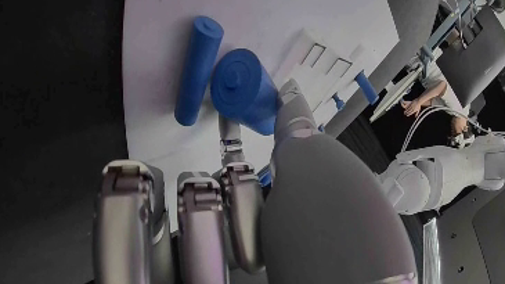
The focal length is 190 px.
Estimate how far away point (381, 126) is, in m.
2.00
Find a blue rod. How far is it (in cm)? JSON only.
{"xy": [198, 69], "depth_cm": 7.5}
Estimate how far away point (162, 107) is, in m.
0.10
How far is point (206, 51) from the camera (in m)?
0.07
